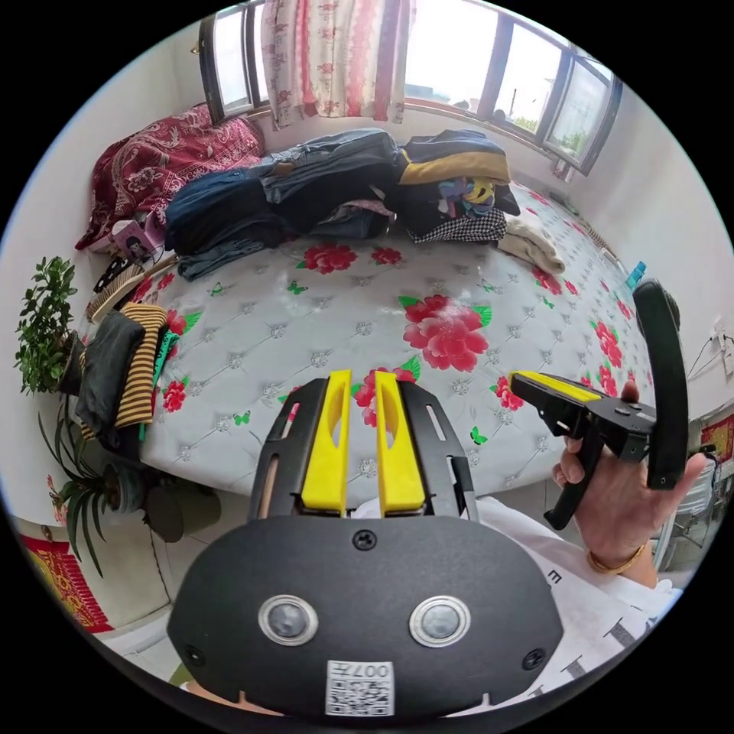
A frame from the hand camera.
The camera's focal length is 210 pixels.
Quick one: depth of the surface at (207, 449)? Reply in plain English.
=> Around 502 millimeters.
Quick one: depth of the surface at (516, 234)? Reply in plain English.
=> Around 802 millimeters.
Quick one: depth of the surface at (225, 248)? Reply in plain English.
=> Around 739 millimeters.
